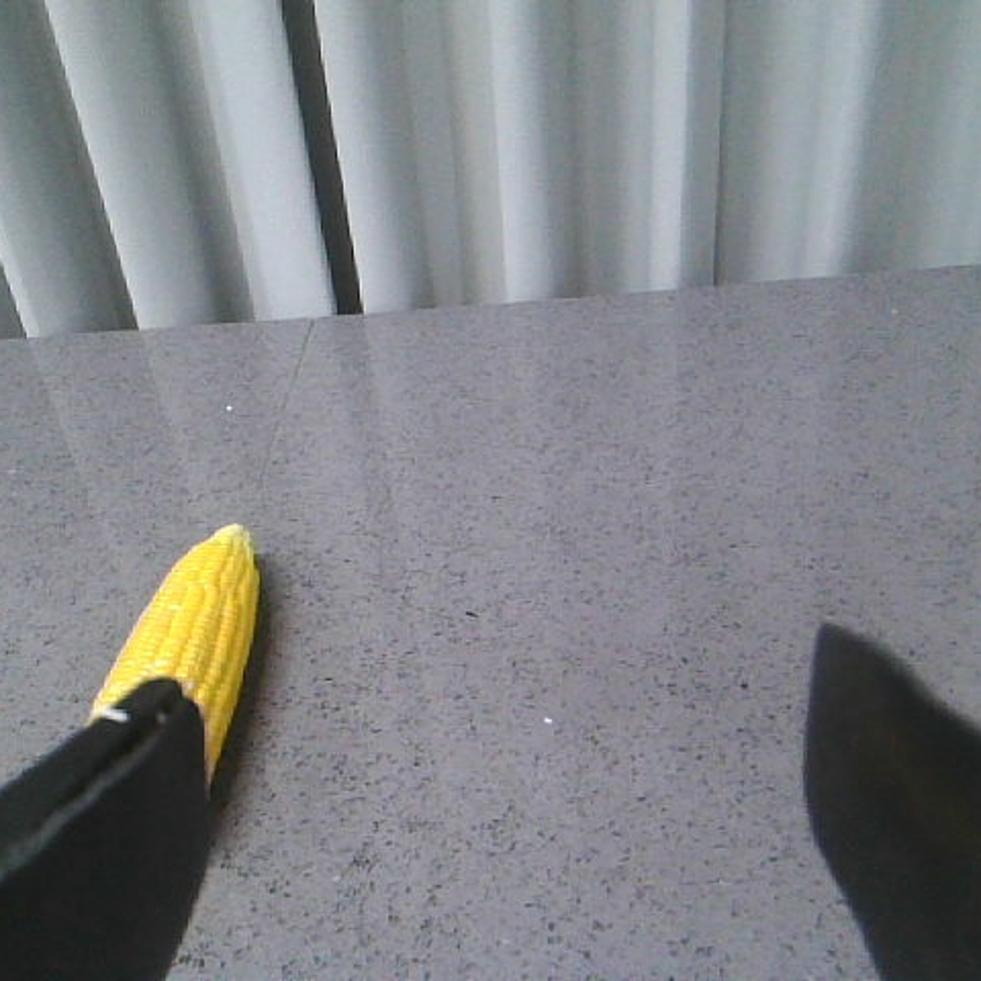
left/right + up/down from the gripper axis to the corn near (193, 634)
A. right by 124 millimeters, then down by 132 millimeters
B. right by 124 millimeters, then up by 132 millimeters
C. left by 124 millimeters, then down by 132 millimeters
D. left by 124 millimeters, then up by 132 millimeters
C

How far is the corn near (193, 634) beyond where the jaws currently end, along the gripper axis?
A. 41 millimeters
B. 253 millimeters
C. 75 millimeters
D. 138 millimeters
B

